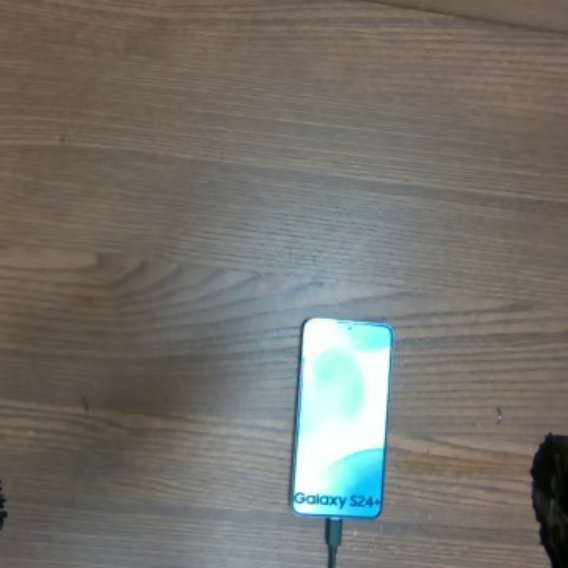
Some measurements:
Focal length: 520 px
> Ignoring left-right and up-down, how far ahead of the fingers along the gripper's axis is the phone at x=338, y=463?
Estimated 0.239 meters.
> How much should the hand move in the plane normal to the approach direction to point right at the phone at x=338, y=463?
It's 0.068 meters right and 0.240 meters down.
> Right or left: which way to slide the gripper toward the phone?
right
